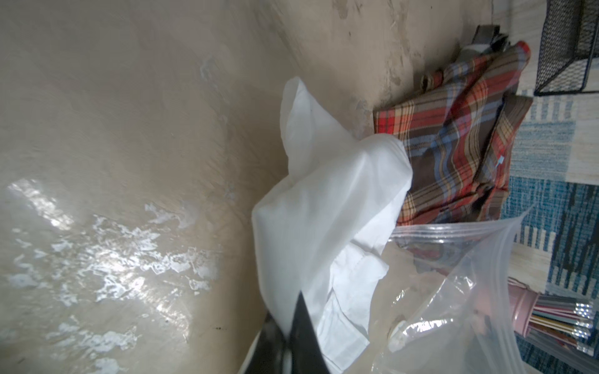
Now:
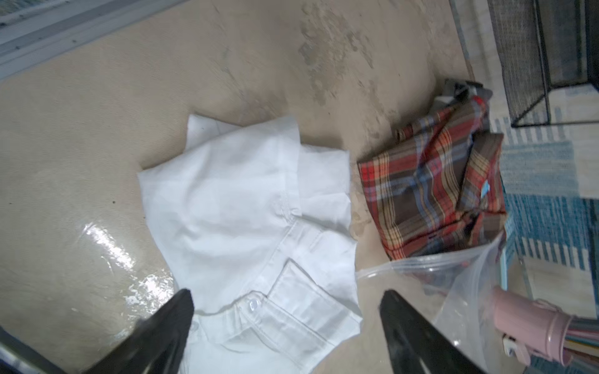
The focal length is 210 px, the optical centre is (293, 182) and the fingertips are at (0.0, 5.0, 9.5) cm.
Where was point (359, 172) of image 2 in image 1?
[375, 124]
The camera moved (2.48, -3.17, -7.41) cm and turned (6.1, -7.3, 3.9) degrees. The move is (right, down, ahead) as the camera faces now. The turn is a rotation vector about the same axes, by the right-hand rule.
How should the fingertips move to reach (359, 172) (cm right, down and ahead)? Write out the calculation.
Same point in image 1: (375, 124)
Lens distortion: small
Without the rotation = (375, 124) rotated by (-6.1, 7.3, -3.9) degrees = (401, 138)
Parallax in x = 401 − 359 = 42 px
Pixels from centre = 401 − 293 = 108 px
Depth = (focal length × move right − pixels from centre × move ahead) ÷ parallax = (210 × 2.48 − 108 × (-7.41)) ÷ 42 = (520.8 − (-800.28)) ÷ 42 = 1321.08 ÷ 42 = 31.5 cm
Right of the camera = (x − centre x) × depth ÷ focal length = (359 − 293) × 31.5 ÷ 210 = 9.9 cm
Down from the camera = (y − centre y) × depth ÷ focal length = (172 − 182) × 31.5 ÷ 210 = -1.5 cm
Offset = (right, down, depth) − fingertips = (9.9, -1.5, 31.5) − (0.0, 5.0, 9.5) = (9.9, -6.5, 22.0) cm
Would the fingertips close on that exact spot? no
